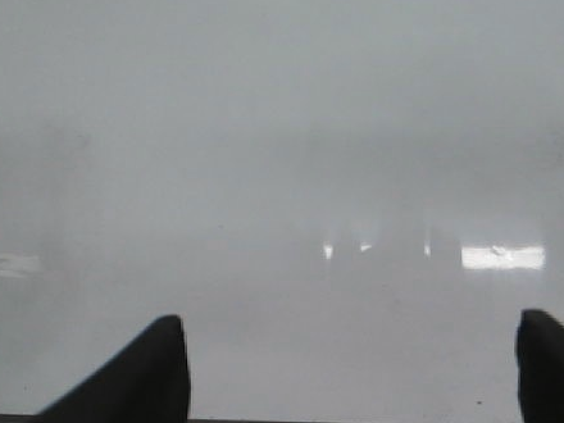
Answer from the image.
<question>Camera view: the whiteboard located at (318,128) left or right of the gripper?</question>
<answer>Left.</answer>
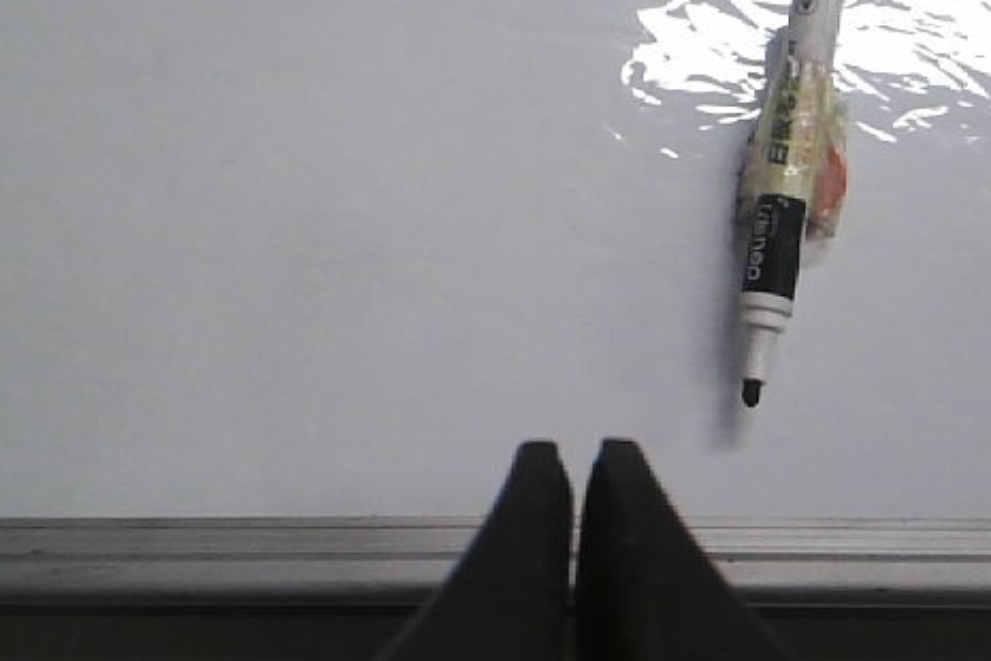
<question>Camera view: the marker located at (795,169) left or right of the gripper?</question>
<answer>Right.</answer>
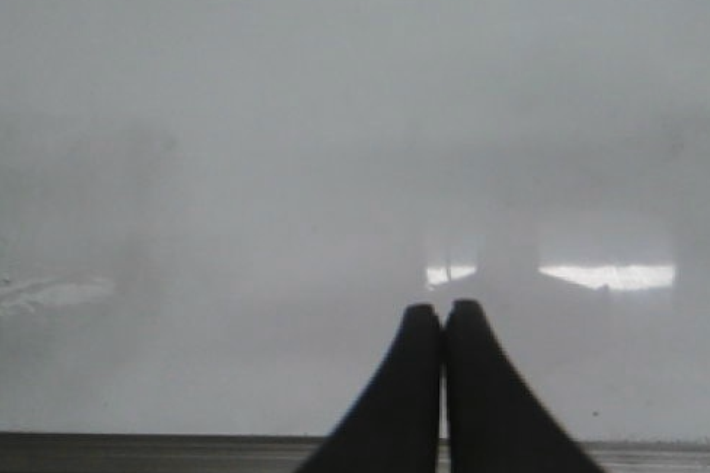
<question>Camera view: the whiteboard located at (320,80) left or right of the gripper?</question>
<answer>Left.</answer>
